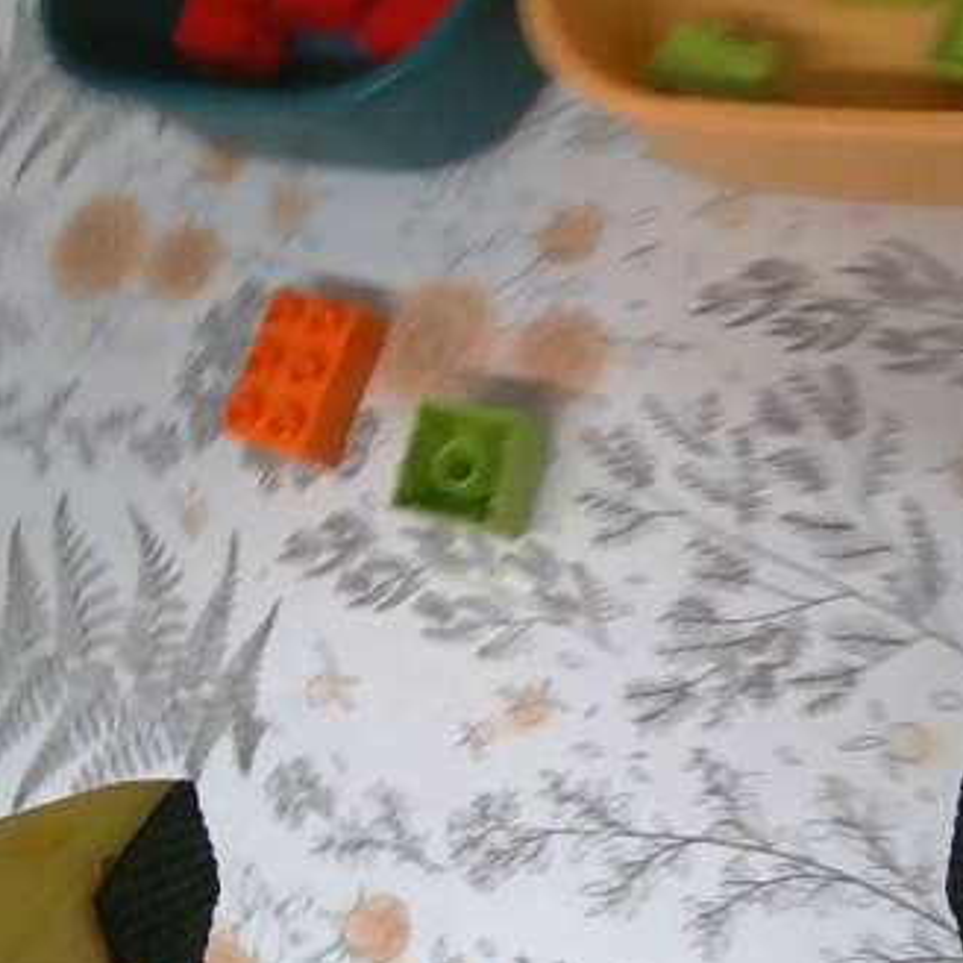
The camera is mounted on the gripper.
**Question:** Suppose the orange brick at (303,374) is centered in the frame; which way should the camera turn to center the green brick at (468,462) instead, right or left?
**Answer:** right

**Question:** Suppose I rotate this shot 90° clockwise to make it portrait. Will the orange brick at (303,374) sit higher or lower in the frame than the green brick at (468,462)?
**Answer:** higher

